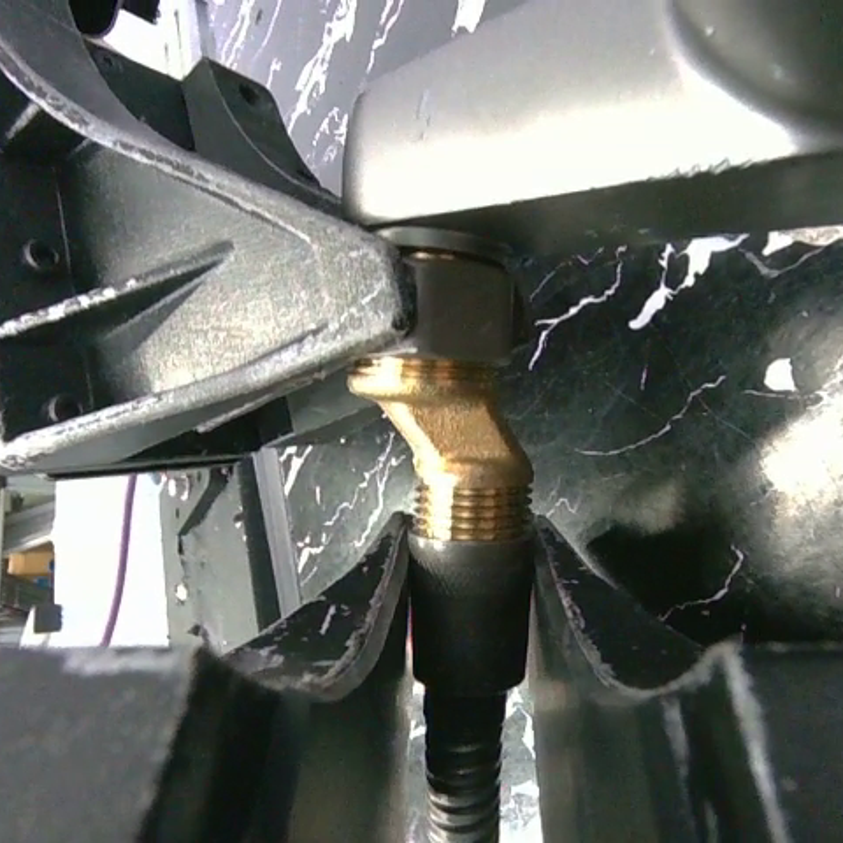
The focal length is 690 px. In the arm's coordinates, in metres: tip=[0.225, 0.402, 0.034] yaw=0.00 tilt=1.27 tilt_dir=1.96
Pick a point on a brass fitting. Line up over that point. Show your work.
Brass fitting: pixel (469, 461)
Spot straight below the gripper: (542, 522)
Error right in the image ≈ 0.034 m, after correcting for the viewing angle (in raw pixels, the point is left of the landing spot)
Error up in the image ≈ 0.005 m
Image right, in the arm's axes = (cos(yaw), sin(yaw)) = (cos(0.00), sin(0.00)) = (1.000, 0.000)
Image up, in the arm's axes = (-sin(yaw), cos(yaw)) = (0.000, 1.000)
Move = error right × image right + error up × image up = 0.034 × (1.000, 0.000) + 0.005 × (0.000, 1.000) = (0.034, 0.005) m
New position = tip + move = (0.225, 0.402) + (0.034, 0.005) = (0.259, 0.407) m
Length of the move = √(0.034² + 0.005²) = 0.034 m
Lined up to begin with (within 0.02 m)? 0.034 ≥ 0.02, so no
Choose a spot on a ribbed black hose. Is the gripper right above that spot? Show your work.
Ribbed black hose: pixel (462, 724)
Spot straight below the gripper: (542, 522)
Error right in the image ≈ 0.022 m, after correcting for the viewing angle (in raw pixels, the point is left of the landing spot)
Error up in the image ≈ -0.036 m
Image right, in the arm's axes = (cos(yaw), sin(yaw)) = (cos(0.00), sin(0.00)) = (1.000, 0.000)
Image up, in the arm's axes = (-sin(yaw), cos(yaw)) = (0.000, 1.000)
Move = error right × image right + error up × image up = 0.022 × (1.000, 0.000) + (-0.036) × (0.000, 1.000) = (0.022, -0.036) m
New position = tip + move = (0.225, 0.402) + (0.022, -0.036) = (0.247, 0.366) m
Length of the move = √(0.022² + (-0.036)²) = 0.042 m
Lined up (within 0.02 m)? 0.042 ≥ 0.02, so no
